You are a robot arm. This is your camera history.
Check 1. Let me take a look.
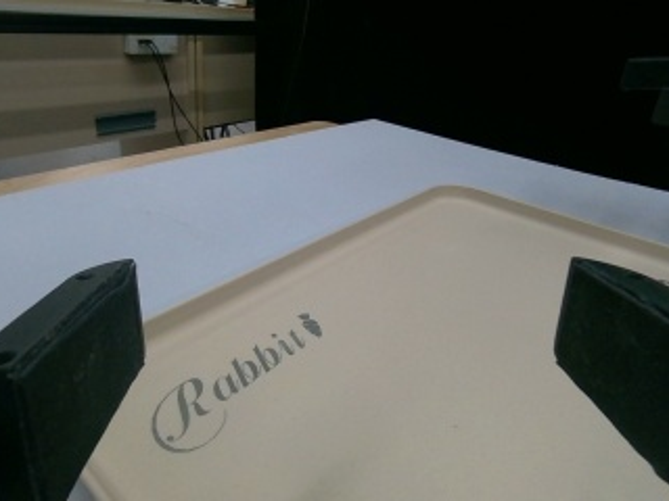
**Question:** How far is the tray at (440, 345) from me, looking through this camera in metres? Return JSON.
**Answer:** {"answer_m": 0.24}

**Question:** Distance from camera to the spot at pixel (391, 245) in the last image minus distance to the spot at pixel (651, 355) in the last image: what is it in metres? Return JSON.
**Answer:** {"answer_m": 0.26}

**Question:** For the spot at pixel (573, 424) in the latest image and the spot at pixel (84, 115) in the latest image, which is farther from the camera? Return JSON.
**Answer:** {"answer": "spot at pixel (84, 115) in the latest image"}

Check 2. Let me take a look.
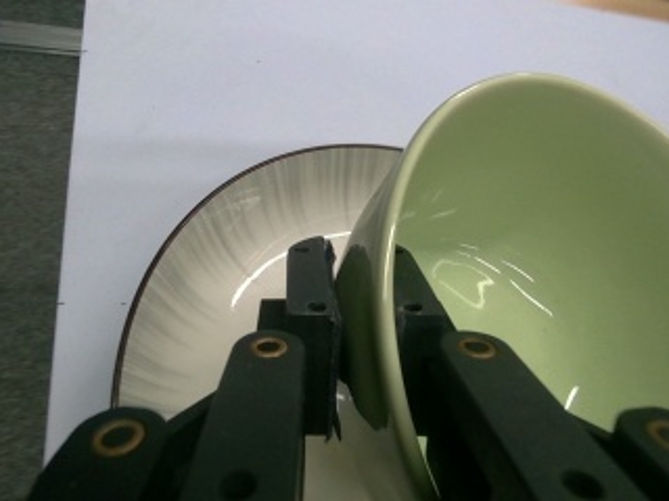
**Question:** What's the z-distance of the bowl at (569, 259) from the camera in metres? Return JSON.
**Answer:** {"answer_m": 0.15}

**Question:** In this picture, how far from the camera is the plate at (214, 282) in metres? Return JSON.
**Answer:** {"answer_m": 0.14}

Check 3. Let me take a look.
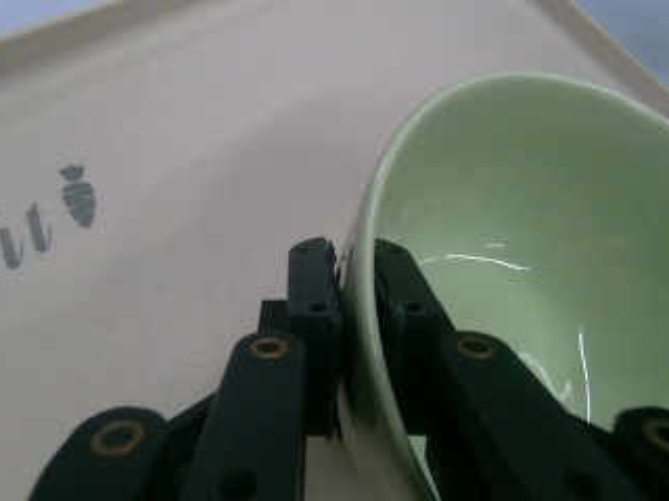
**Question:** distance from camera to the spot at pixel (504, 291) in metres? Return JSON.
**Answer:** {"answer_m": 0.15}

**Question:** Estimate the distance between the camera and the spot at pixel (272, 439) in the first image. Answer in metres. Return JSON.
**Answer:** {"answer_m": 0.17}

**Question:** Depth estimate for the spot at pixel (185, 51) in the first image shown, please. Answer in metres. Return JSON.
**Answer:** {"answer_m": 1.40}

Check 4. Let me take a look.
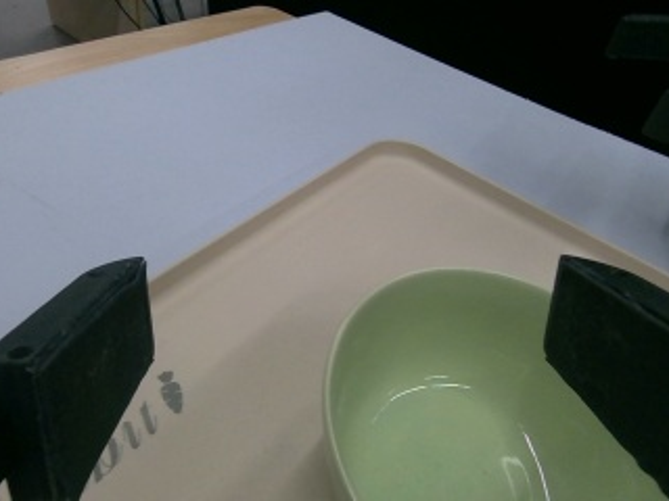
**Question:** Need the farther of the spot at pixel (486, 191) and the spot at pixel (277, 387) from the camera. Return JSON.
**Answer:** {"answer": "spot at pixel (486, 191)"}

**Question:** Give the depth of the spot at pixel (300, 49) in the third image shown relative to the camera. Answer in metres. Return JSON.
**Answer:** {"answer_m": 0.18}

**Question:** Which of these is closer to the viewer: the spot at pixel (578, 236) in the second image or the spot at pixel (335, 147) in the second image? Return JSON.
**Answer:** {"answer": "spot at pixel (578, 236) in the second image"}

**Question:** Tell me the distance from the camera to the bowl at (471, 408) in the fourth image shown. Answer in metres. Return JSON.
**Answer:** {"answer_m": 0.20}

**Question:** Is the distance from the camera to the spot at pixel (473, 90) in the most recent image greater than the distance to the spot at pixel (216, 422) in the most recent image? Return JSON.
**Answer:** {"answer": true}

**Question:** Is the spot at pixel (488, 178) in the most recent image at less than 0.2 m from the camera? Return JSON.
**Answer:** {"answer": false}

